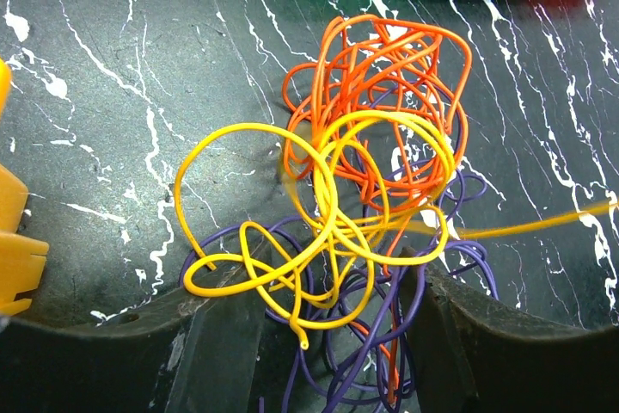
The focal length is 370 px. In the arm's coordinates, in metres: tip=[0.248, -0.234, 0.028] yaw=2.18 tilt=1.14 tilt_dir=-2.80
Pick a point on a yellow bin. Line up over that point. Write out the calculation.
Yellow bin: at (12, 258)
Spot straight below the gripper: (314, 256)
Offset right in the picture ≈ -0.096 m
Offset up in the picture ≈ -0.006 m
Picture right, in the arm's axes = (cos(yaw), sin(yaw)) = (cos(2.18), sin(2.18)) = (-0.572, 0.820)
Picture up, in the arm's axes = (-sin(yaw), cos(yaw)) = (-0.820, -0.572)
Move = offset right × picture right + offset up × picture up = -0.096 × (-0.572, 0.820) + (-0.006) × (-0.820, -0.572) = (0.060, -0.075) m
Target = tip + move = (0.248, -0.234) + (0.060, -0.075) = (0.308, -0.309) m
Length of the move = √(0.060² + (-0.075)²) = 0.096 m
Lined up before moving (within 0.02 m)? 0.096 ≥ 0.02, so no
